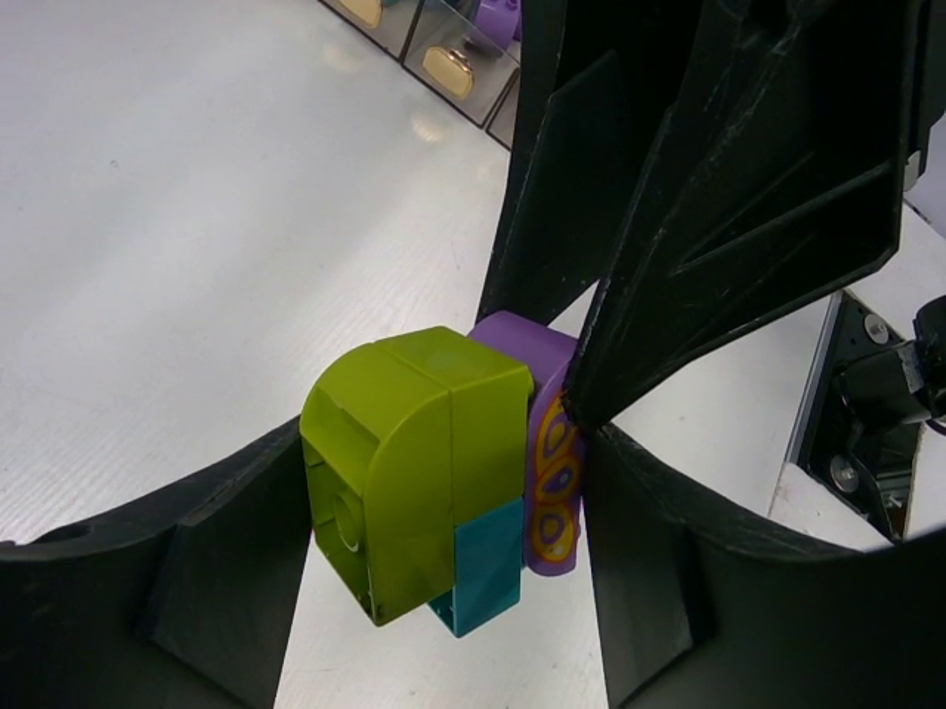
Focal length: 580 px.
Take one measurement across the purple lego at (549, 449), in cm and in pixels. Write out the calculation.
Physical size ≈ 6.0 cm
Edges: (517, 317), (576, 555)
Size in pixels = √((576 - 517)² + (555 - 317)²) = 245 px
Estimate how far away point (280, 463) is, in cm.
11.5
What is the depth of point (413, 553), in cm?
11.2
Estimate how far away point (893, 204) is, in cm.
12.0
